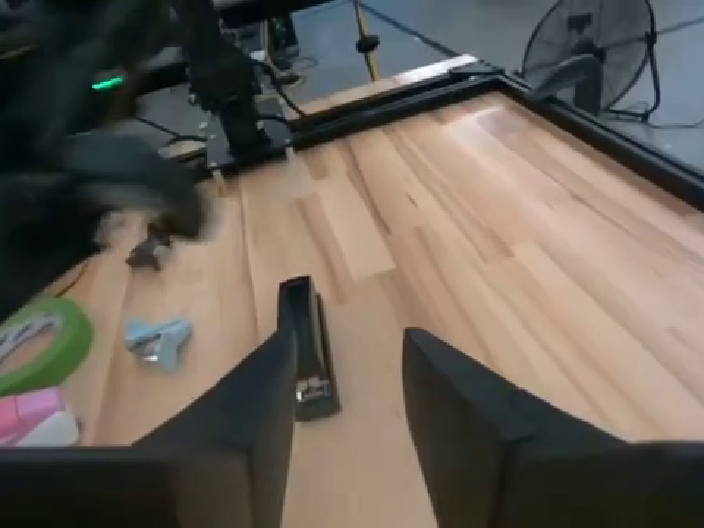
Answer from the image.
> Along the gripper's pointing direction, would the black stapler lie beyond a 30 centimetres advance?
No.
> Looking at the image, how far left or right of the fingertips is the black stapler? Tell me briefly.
Close to 1.1 centimetres left.
